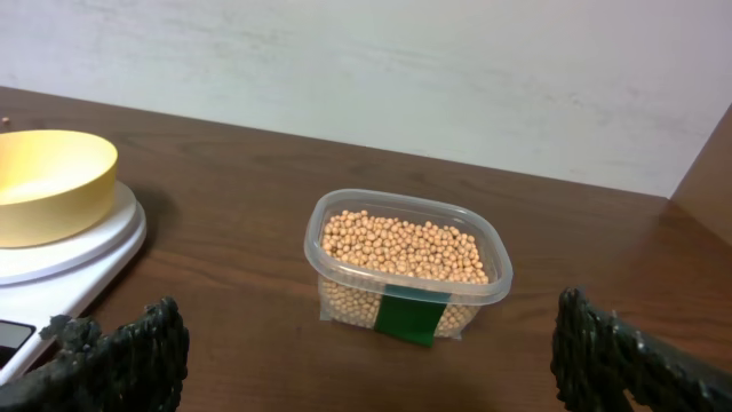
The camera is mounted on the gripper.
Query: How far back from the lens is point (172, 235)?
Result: 36.3 centimeters
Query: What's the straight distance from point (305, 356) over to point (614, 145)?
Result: 61.4 centimeters
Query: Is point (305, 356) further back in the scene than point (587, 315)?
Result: Yes
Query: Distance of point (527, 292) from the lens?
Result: 37.0 centimeters
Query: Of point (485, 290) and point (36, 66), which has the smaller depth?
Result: Point (485, 290)
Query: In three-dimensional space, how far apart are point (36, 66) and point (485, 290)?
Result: 70.8 centimeters
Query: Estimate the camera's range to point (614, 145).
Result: 61.5 centimeters
